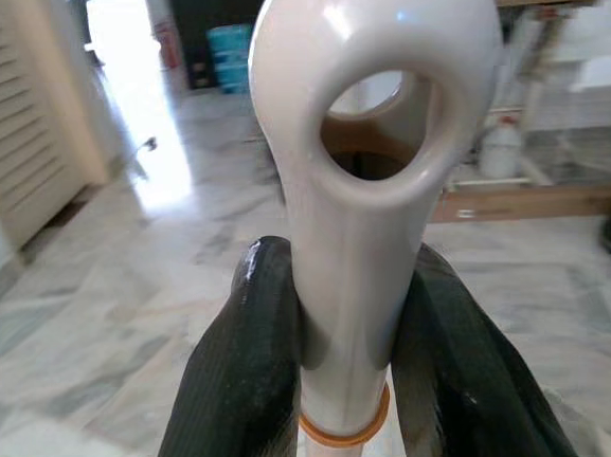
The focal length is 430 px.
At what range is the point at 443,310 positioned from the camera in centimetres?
6.9

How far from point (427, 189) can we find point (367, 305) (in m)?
0.022

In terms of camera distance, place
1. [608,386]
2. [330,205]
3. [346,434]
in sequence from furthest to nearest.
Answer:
[608,386] → [346,434] → [330,205]

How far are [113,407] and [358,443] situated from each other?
1.043 m

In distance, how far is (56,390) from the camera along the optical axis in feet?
3.394

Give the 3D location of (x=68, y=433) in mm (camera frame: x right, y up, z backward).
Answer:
(-518, -448, -940)

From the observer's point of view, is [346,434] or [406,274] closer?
[406,274]

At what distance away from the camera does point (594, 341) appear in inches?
39.64

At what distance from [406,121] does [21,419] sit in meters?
1.214

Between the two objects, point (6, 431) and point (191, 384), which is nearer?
point (191, 384)

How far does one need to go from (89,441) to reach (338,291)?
106.8 cm

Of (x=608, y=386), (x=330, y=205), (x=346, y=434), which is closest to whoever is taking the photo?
(x=330, y=205)

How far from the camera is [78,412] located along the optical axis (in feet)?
3.216

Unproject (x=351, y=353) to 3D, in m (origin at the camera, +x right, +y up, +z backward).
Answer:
(0.009, -0.023, -0.080)

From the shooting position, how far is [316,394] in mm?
94

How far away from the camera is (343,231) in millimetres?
62

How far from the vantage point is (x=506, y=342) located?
6.3cm

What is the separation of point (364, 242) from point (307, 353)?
0.107 feet

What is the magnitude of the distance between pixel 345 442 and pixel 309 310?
0.165ft

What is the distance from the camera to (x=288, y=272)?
0.263 feet

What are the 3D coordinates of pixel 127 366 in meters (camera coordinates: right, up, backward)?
(-0.444, -0.346, -1.076)

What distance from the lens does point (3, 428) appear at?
3.166 feet
